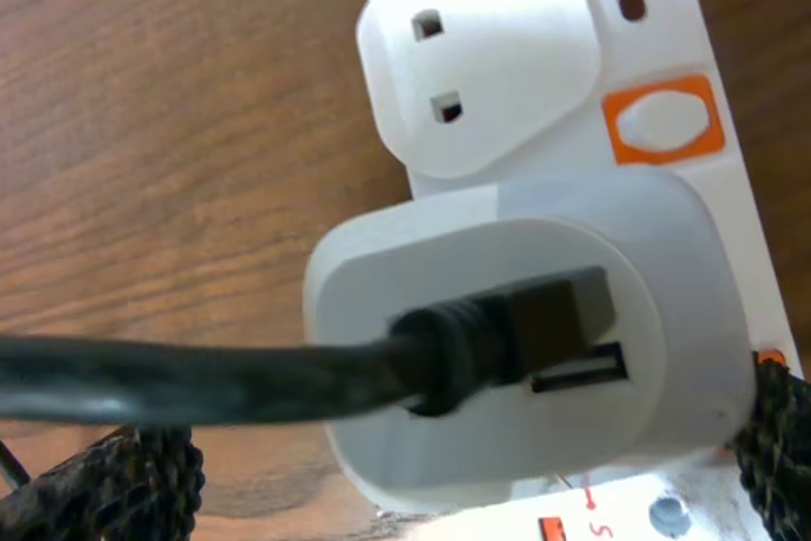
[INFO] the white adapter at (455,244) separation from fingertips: 37 millimetres.
